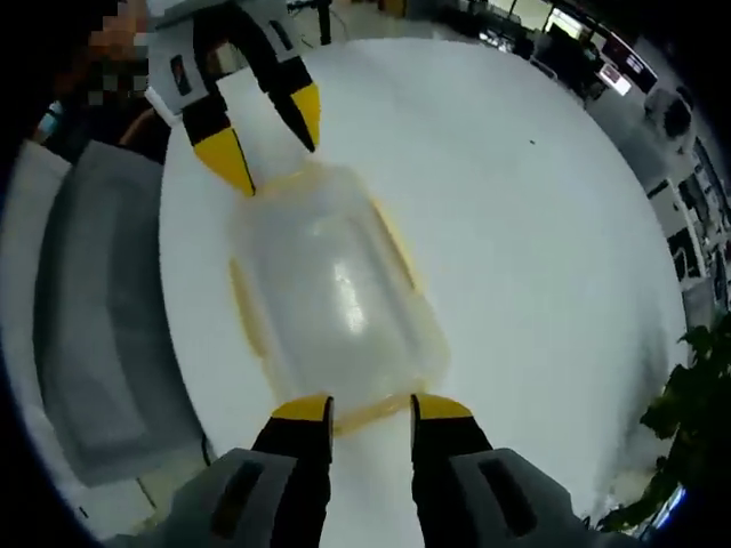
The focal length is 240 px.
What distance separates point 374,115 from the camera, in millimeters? About 287 mm.
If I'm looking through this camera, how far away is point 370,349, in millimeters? About 206 mm.
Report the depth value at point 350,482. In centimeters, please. About 17.0 cm.
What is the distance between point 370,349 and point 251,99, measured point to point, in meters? About 0.443 m.
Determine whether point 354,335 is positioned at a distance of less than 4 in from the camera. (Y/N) N.
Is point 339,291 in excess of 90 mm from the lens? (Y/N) Y.
